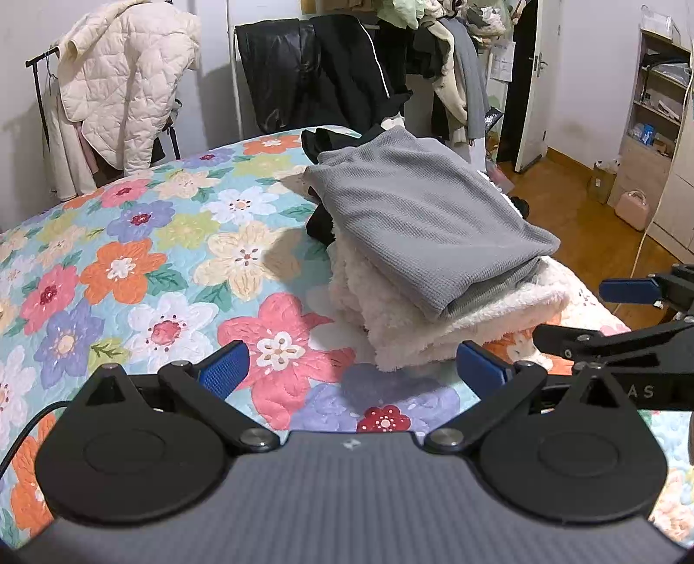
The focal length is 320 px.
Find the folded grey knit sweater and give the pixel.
(425,221)
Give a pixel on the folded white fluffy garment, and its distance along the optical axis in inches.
(440,325), 10.9 inches
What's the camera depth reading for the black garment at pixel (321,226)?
18.5 inches
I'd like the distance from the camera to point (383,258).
11.7 inches
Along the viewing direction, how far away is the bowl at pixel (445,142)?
no bowl in this image
